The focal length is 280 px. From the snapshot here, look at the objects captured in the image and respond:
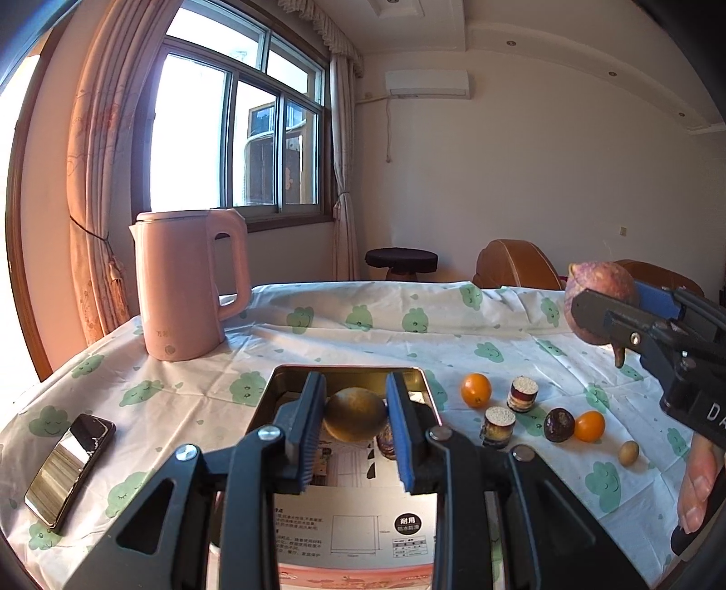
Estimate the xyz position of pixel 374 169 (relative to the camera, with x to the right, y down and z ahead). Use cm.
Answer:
(18.6, -134.9, 241.6)

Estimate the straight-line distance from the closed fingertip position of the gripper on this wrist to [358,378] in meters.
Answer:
0.15

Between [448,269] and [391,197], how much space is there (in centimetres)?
86.6

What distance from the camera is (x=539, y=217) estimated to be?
6.636ft

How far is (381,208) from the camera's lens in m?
2.53

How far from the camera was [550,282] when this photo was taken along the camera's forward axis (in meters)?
1.15

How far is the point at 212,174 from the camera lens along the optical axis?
1212 millimetres

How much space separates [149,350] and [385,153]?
8.521 feet

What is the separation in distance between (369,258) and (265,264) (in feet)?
2.88

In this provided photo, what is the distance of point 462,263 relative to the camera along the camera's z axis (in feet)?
7.99

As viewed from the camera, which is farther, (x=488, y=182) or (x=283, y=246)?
(x=488, y=182)

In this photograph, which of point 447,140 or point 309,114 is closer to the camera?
point 309,114

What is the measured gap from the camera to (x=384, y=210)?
2.53 meters

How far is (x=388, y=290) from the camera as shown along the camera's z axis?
0.49 metres

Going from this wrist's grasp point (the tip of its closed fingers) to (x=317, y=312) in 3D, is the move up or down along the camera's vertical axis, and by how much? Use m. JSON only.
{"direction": "up", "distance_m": 0.031}

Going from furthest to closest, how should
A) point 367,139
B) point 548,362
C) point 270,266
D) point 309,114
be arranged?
point 367,139
point 309,114
point 270,266
point 548,362

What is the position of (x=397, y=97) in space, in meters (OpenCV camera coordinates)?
(0.410, -2.053, 2.076)

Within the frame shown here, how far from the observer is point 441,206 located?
7.666 ft

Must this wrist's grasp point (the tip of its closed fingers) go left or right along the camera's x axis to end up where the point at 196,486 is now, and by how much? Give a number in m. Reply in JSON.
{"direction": "left", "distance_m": 0.042}

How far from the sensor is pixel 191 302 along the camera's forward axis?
13.68 inches

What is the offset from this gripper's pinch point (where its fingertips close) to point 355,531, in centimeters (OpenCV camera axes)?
(0.0, 11.7, 1.6)

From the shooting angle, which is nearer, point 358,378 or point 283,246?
point 358,378

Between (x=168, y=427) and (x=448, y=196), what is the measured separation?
2586 millimetres

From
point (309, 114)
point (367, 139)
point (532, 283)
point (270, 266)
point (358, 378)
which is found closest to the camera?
point (358, 378)

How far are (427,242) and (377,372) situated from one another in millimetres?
2416

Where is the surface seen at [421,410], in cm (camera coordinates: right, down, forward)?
(2.4, 3.6, 9.3)

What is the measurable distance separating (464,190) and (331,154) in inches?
48.69
